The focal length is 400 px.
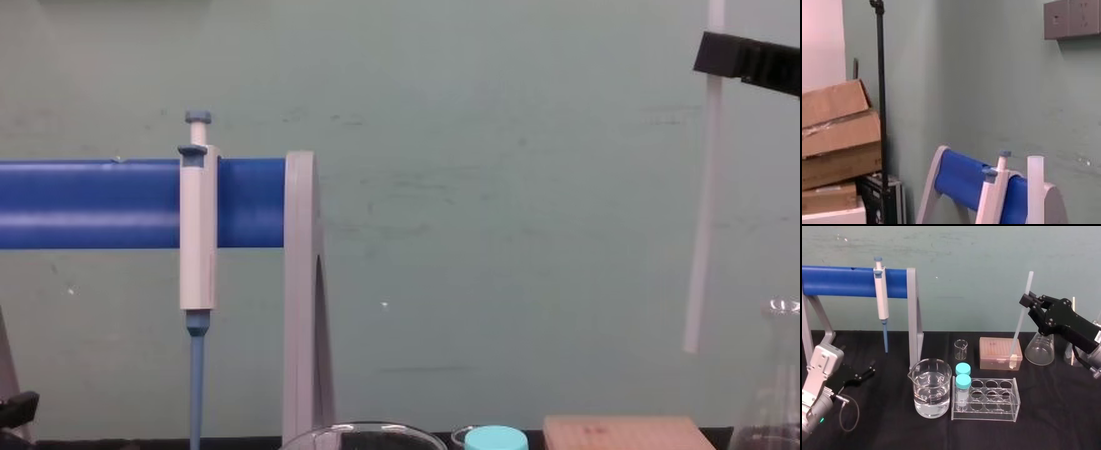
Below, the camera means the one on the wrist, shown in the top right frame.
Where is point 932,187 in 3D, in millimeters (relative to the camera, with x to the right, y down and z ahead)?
(-31, 129, 697)

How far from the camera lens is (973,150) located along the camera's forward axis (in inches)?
51.72

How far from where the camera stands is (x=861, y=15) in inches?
89.72

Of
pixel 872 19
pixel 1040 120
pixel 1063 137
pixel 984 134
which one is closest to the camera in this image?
pixel 1063 137

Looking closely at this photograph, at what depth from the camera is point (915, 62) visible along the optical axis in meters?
1.667

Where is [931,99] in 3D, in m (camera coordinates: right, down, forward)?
(-0.073, -0.047, 1.567)

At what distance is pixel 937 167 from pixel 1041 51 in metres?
0.457

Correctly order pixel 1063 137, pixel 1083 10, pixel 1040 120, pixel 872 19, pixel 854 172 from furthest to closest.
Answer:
1. pixel 872 19
2. pixel 854 172
3. pixel 1040 120
4. pixel 1063 137
5. pixel 1083 10

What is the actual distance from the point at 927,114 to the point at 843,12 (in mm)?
1301

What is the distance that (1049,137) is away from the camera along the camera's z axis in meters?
0.982

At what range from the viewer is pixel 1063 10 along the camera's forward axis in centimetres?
86.9

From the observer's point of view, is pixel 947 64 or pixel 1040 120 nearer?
pixel 1040 120

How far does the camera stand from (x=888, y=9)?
188.4 cm

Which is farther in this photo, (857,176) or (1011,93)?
(857,176)

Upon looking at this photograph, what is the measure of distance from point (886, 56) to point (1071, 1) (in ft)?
4.076

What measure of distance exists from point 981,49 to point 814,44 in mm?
1644

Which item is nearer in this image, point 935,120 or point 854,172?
point 935,120

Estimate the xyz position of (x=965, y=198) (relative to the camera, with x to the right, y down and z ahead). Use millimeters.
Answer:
(23, 131, 609)

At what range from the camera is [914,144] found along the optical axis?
1.739 meters

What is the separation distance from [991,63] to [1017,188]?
72.4 cm

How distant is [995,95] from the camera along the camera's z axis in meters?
1.179

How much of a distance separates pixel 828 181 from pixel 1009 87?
3.737 feet

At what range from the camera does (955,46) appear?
1.369 metres
